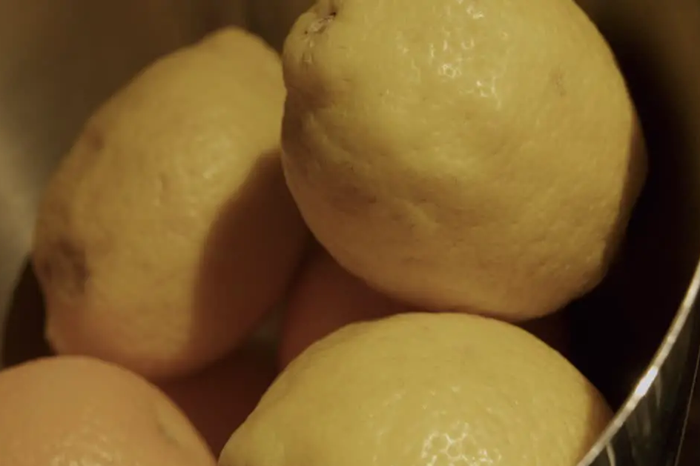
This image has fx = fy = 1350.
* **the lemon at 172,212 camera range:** 11.7 inches
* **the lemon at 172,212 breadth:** 2.3 inches
